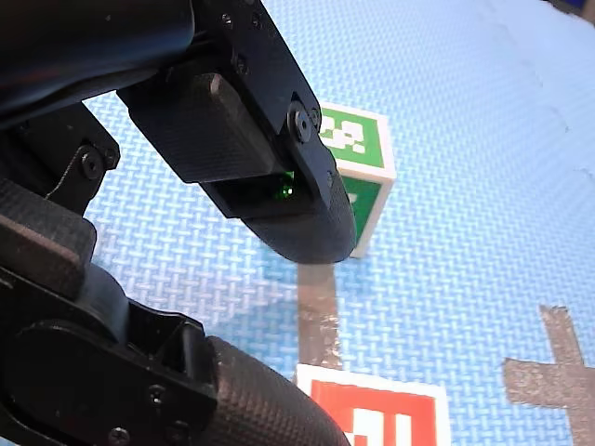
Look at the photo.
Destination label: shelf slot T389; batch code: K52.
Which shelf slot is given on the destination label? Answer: T389.
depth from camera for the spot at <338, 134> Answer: 0.183 metres
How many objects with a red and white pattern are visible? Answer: One.
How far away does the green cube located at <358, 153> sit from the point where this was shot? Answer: 0.177 metres
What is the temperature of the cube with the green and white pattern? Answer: It cannot be determined from the photo.
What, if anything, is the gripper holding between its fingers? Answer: Nothing appears to be held.
